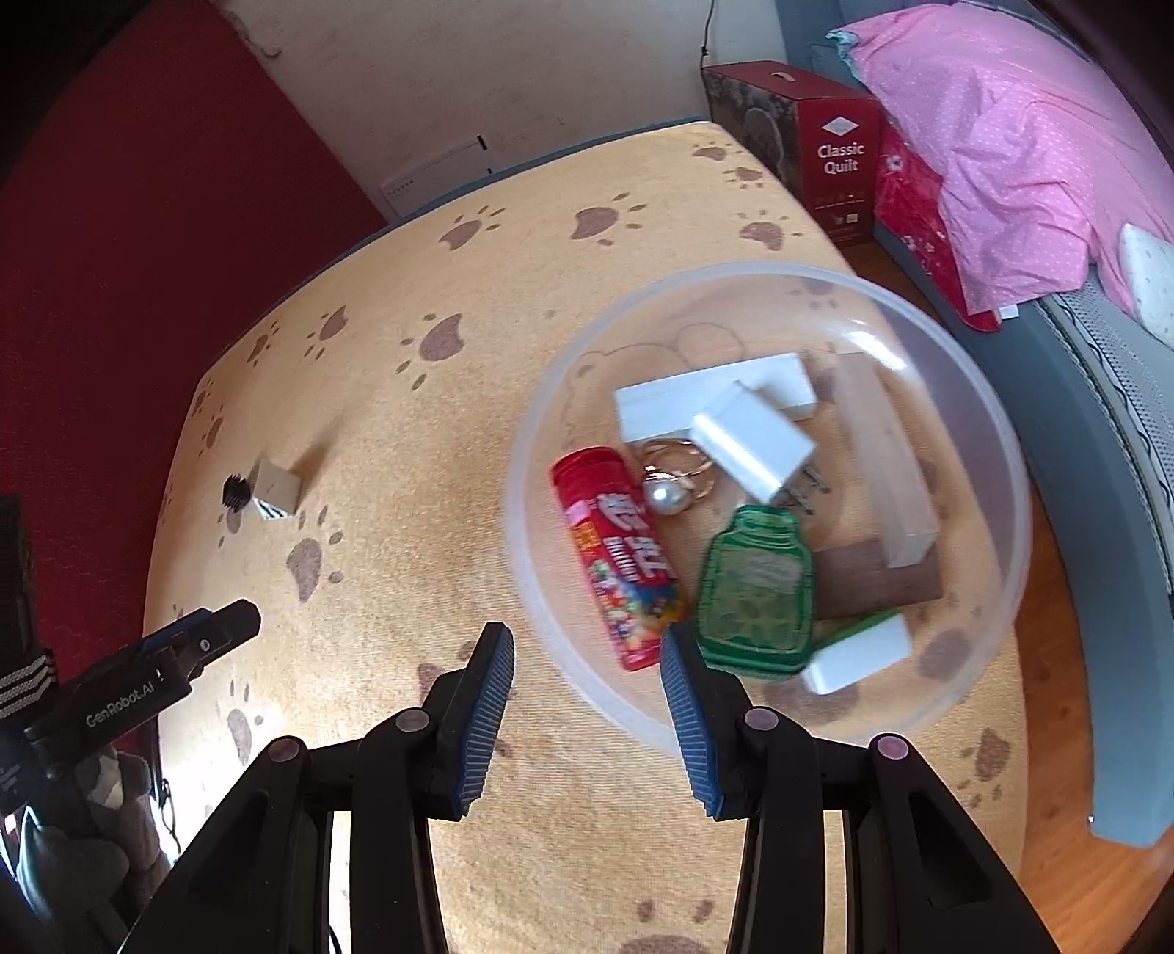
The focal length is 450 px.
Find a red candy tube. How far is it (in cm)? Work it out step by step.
Position in the image: (617, 551)
Edge pixels: (583, 570), (658, 541)
Apparent size = sqrt((658 - 583)**2 + (570 - 541)**2) = 80 px
Physical size ~ 3.1 cm
Distance from the camera = focal length * physical size / apparent size = 450 * 3.1 / 80 = 17.4 cm
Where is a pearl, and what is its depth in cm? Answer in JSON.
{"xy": [665, 489], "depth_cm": 18.3}
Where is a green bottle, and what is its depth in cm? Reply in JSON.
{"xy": [756, 588], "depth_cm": 14.8}
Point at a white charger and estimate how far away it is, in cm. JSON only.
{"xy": [756, 441], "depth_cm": 16.1}
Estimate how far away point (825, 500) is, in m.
0.180
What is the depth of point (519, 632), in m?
0.204
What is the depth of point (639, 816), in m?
0.160
